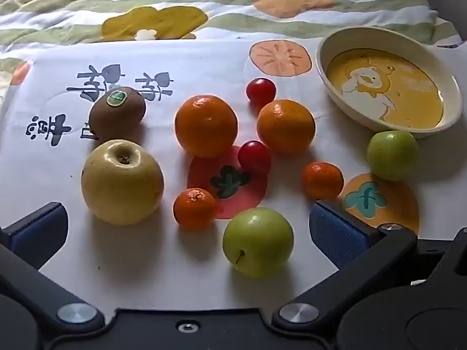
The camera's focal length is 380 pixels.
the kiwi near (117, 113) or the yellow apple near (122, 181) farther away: the kiwi
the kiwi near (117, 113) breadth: 0.063 m
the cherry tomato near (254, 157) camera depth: 0.348 m
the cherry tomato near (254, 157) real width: 0.032 m
